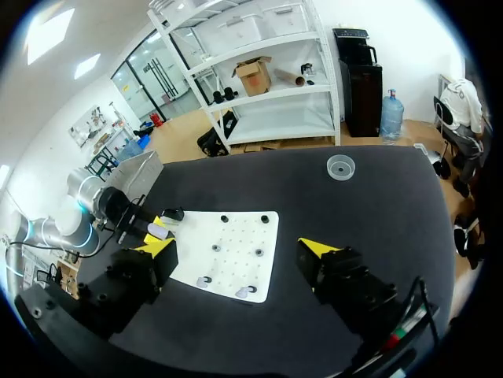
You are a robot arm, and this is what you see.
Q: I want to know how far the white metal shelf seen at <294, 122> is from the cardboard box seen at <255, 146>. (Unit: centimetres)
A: I'd say 46.8 cm.
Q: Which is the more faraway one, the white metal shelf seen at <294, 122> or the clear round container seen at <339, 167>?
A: I'd go with the white metal shelf.
